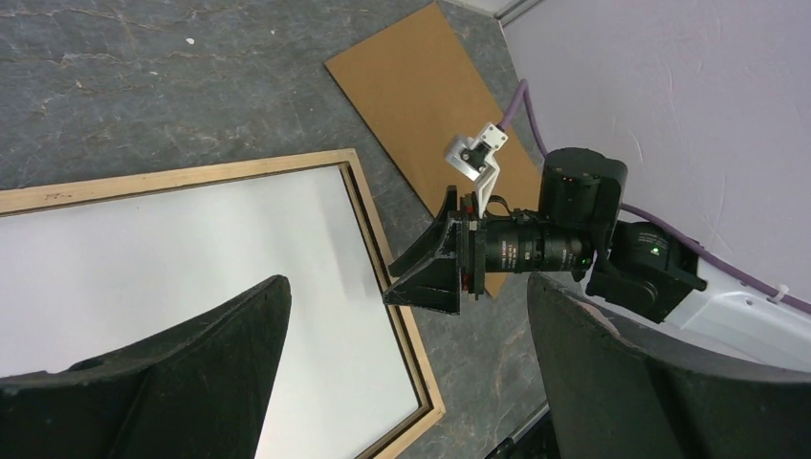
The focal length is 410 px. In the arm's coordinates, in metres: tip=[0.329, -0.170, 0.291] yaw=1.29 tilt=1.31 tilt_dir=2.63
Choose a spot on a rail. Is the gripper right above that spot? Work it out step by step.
Rail: pixel (368, 214)
Spot straight below the gripper: (199, 339)
Offset right in the picture ≈ 0.160 m
Offset up in the picture ≈ 0.151 m
Picture right, in the arm's axes = (cos(yaw), sin(yaw)) = (cos(1.29), sin(1.29)) = (0.277, 0.961)
Picture up, in the arm's axes = (-sin(yaw), cos(yaw)) = (-0.961, 0.277)
Move = offset right * picture right + offset up * picture up = 0.160 * (0.277, 0.961) + 0.151 * (-0.961, 0.277) = (-0.101, 0.196) m
New position = tip + move = (0.329, -0.170) + (-0.101, 0.196) = (0.228, 0.026) m
Length of the move = sqrt((-0.101)^2 + 0.196^2) = 0.220 m
Lined up (within 0.02 m)? 0.220 >= 0.02, so no
